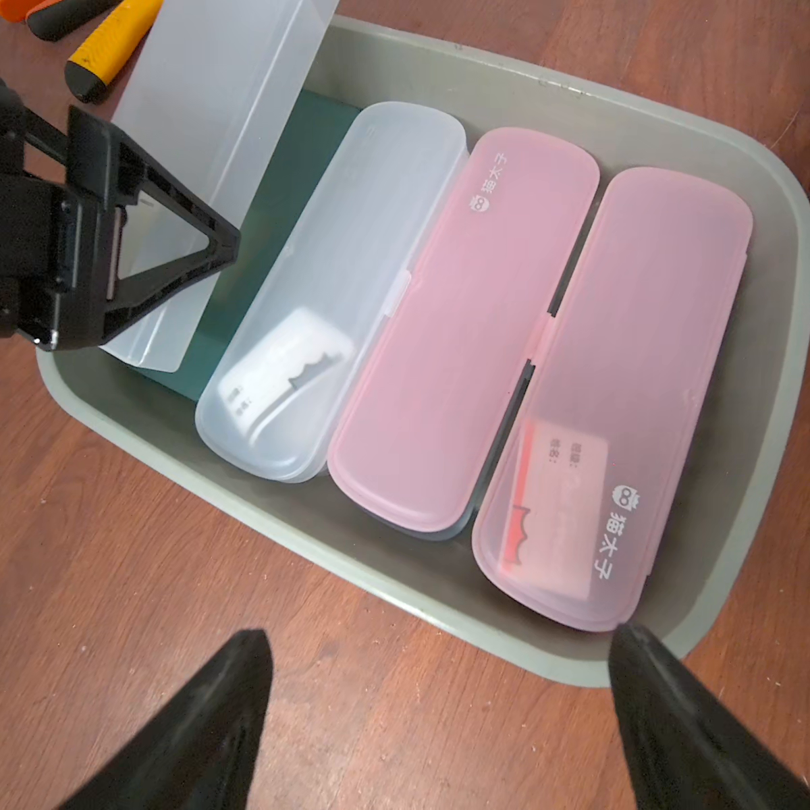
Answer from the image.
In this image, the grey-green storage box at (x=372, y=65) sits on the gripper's left.
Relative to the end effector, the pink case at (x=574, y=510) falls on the right.
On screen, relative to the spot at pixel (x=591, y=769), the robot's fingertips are higher.
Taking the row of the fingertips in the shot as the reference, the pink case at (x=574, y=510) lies above it.
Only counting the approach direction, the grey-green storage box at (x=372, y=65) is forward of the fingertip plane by 26.5 cm.
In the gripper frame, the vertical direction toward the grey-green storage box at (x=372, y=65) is up.
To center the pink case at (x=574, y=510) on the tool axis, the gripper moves 5.3 cm right and 4.1 cm down.
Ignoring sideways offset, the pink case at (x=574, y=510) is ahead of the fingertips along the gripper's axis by 9.7 cm.
